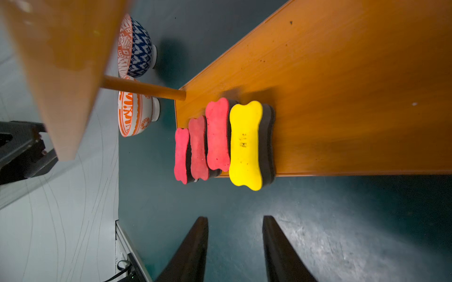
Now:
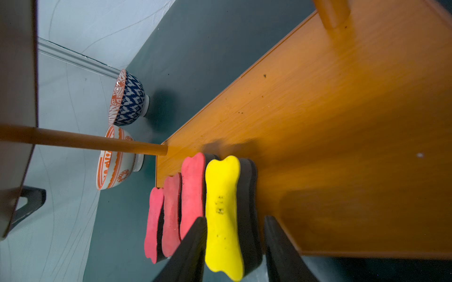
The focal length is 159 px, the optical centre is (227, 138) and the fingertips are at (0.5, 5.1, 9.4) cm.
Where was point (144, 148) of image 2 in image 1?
[165, 92]
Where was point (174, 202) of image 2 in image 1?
[200, 139]
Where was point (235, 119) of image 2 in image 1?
[256, 67]
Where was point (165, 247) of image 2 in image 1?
[194, 172]
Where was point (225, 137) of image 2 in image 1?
[246, 84]
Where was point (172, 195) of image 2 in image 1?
[197, 133]
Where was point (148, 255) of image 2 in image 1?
[179, 178]
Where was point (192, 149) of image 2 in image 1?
[212, 95]
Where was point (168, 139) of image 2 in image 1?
[185, 85]
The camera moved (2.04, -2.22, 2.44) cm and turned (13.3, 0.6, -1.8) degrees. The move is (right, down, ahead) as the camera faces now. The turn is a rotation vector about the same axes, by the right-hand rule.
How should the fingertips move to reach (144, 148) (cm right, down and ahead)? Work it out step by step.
Same point in image 1: (165, 92)
Lens distortion: small
Without the rotation = (165, 92) rotated by (-13.3, -0.6, 1.8) degrees = (166, 128)
Disparity in x = 166 − 144 = 22 px
Pixels from centre = 166 − 227 = -61 px
Depth = (focal length × move right − pixels from centre × move ahead) / disparity = (159 × 2.04 − (-61) × 2.44) / 22 = (324.36 − (-148.84)) / 22 = 473.2 / 22 = 21.5 cm
Right of the camera ≈ -11.4 cm
Down from the camera ≈ 1.2 cm
Offset = (right, down, depth) − fingertips = (-11.4, 1.2, 21.5) − (0.5, 5.1, 9.4) = (-11.9, -3.9, 12.1) cm
Is that point where the fingertips would close? no
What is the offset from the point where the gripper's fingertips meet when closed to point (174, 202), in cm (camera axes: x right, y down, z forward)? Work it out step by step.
Same point in image 1: (200, 139)
Lens distortion: small, but non-square pixels can throw off triangulation
Depth by eye ≈ 15.1 cm
Right of the camera ≈ -5.1 cm
Down from the camera ≈ 5.7 cm
Offset = (right, down, depth) − fingertips = (-5.1, 5.7, 15.1) − (0.5, 5.1, 9.4) = (-5.6, 0.6, 5.7) cm
Is that point where the fingertips would close? no
